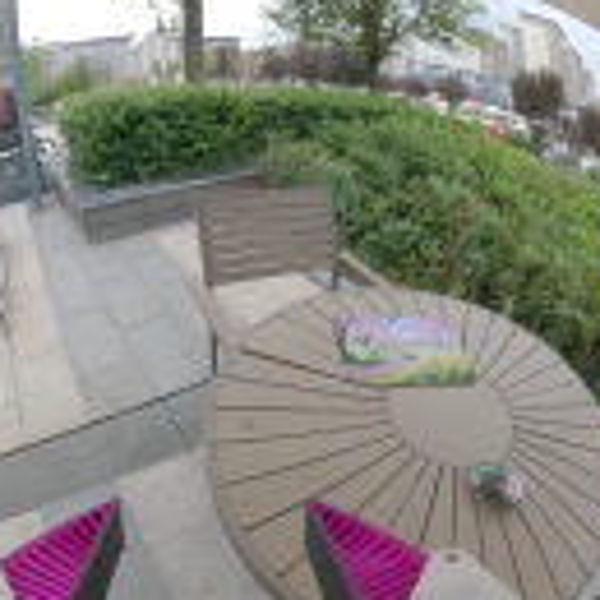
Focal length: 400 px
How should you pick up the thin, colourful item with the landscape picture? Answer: Grip it gently by an edge, without bending it.
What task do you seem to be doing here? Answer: Possibly picking up or moving items on an outdoor table.
The round slatted wooden desk @ column 325, row 431 vs the chair @ column 265, row 233: is the first one farther from the camera? True or false? Answer: False.
Depth of the point at column 214, row 403 from the viewer? Answer: 62.8 centimetres.
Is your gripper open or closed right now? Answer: Your gripper is open, with its two fingers spread apart.
depth from camera for the point at column 293, row 103 Answer: 397.1 centimetres.
